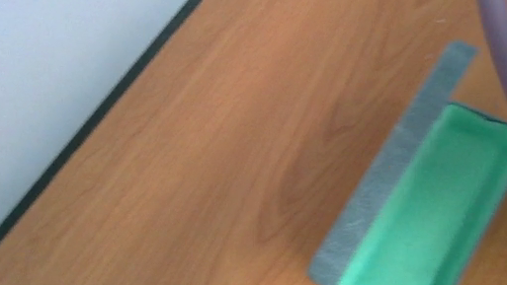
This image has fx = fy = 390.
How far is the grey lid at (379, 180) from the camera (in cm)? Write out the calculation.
True size ≈ 15.5 cm
Opposite edges: (318, 284), (462, 44)
Apparent size = √((462 − 318)² + (284 − 44)²) = 280 px
Distance = focal length × true size ÷ apparent size = 390 × 15.5 ÷ 280 = 21.6 cm
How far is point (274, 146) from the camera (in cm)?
31.4
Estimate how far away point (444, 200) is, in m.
0.272
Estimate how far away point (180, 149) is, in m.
0.330
